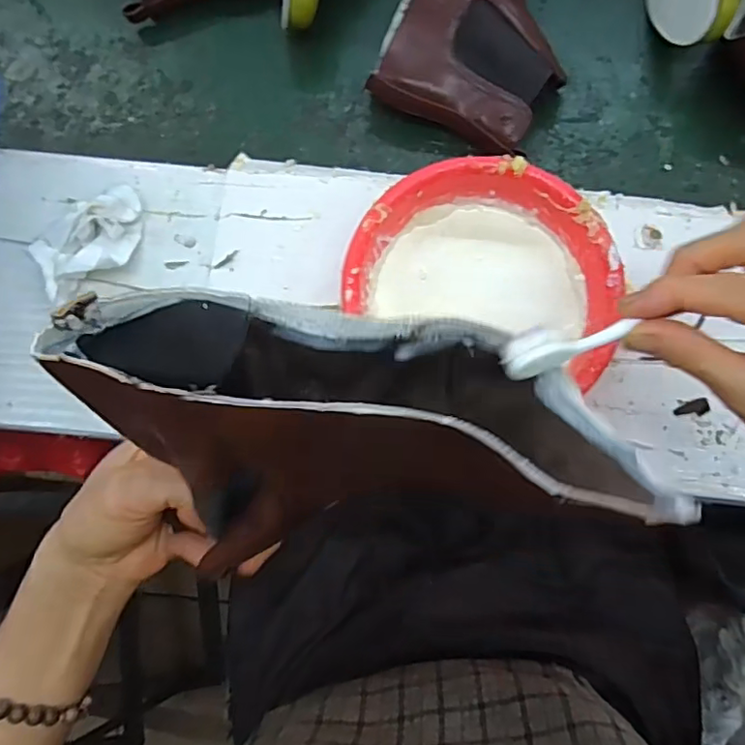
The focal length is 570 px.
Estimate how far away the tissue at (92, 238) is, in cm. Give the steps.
Endpoints: (39, 271), (143, 206)
Physical size ≈ 9.7 cm
Apparent size = √((143 − 39)² + (271 − 206)²) = 123 px
Distance from the camera = focal length × physical size / apparent size = 570 × 9.7 / 123 = 45.0 cm
